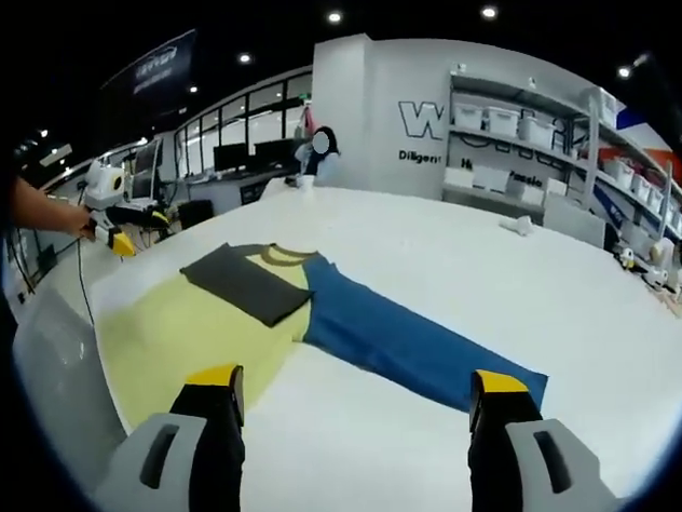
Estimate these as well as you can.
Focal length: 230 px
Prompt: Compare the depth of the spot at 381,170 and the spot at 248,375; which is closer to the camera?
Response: Of the spot at 248,375 and the spot at 381,170, the one nearer the lens is the spot at 248,375.

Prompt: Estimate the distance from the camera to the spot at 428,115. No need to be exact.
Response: Seen from the camera, the spot at 428,115 lies at a depth of 211cm.

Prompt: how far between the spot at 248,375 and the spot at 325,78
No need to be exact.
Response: A straight line from the spot at 248,375 to the spot at 325,78 would be 308cm long.

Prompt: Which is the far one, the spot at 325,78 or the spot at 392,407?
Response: Of the pair the spot at 325,78 and the spot at 392,407, the one farther out is the spot at 325,78.

